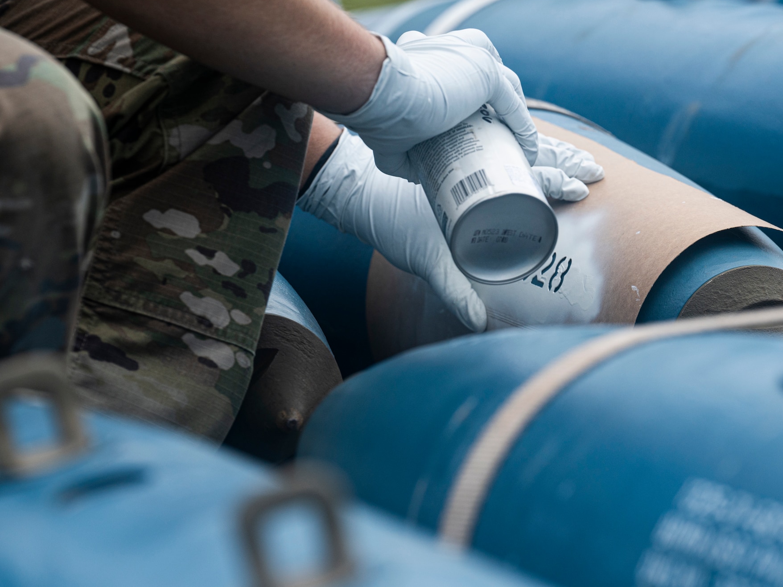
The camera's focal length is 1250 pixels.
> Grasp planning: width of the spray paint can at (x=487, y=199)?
about 6.9 centimeters
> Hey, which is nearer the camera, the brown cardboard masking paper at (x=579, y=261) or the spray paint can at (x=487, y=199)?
the spray paint can
